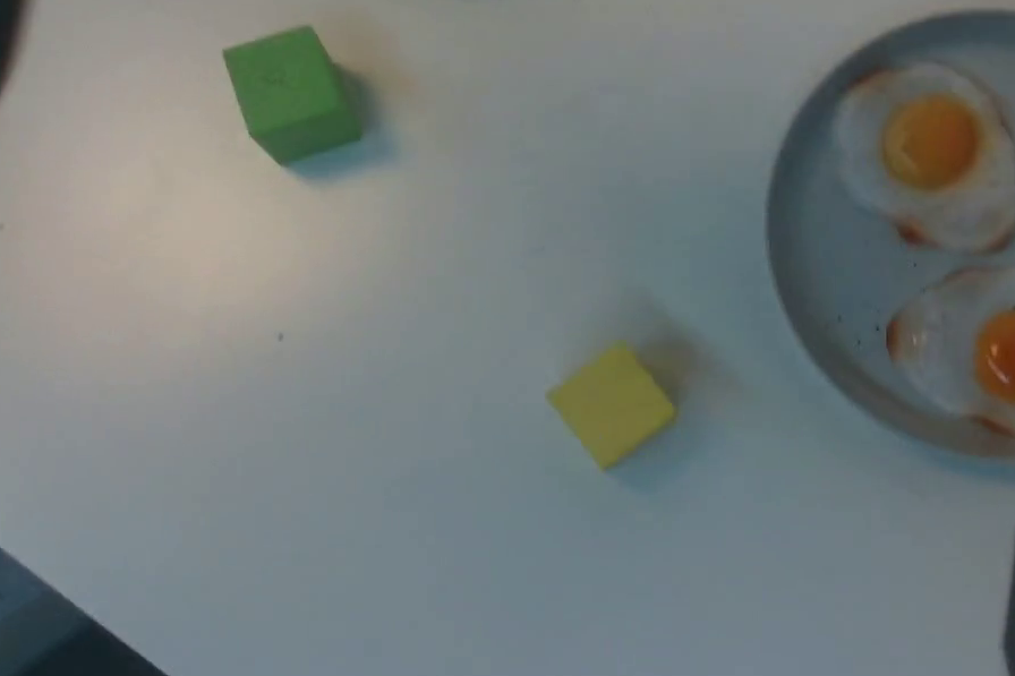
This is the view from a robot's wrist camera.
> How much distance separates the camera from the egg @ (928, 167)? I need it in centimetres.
44.4
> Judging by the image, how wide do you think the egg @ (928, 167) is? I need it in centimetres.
8.0
